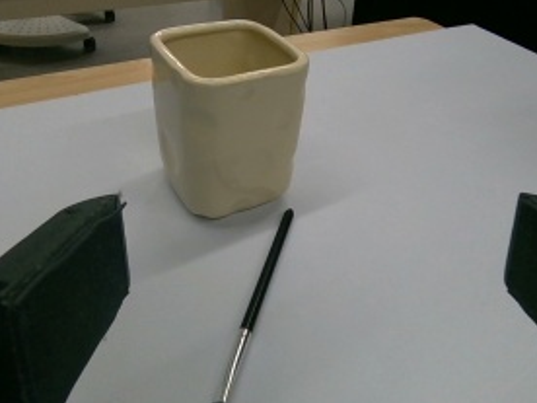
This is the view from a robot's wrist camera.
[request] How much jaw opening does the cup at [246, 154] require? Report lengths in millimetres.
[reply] 92
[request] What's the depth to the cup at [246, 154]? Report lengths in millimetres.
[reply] 262
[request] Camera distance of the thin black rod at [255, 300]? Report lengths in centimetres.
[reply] 24.3
